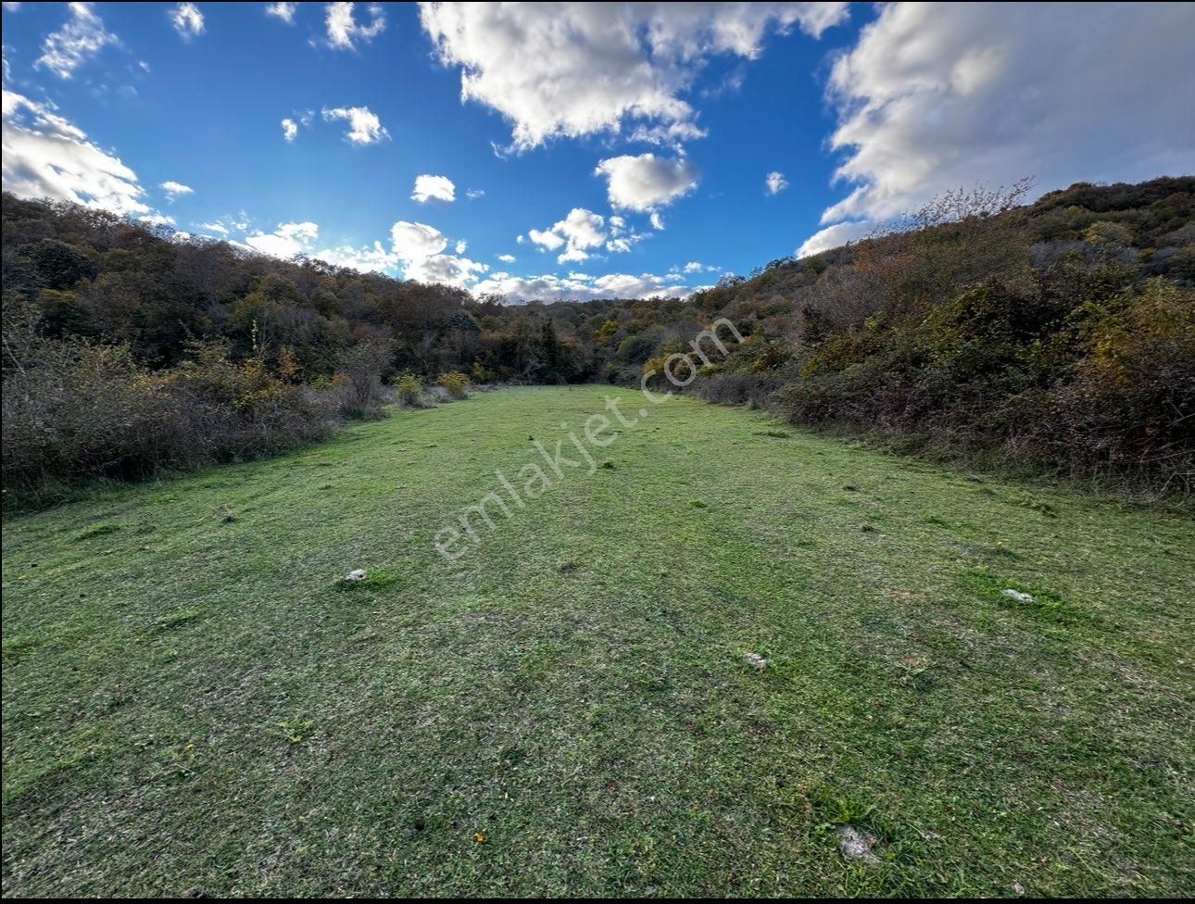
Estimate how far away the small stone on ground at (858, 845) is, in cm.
143.4
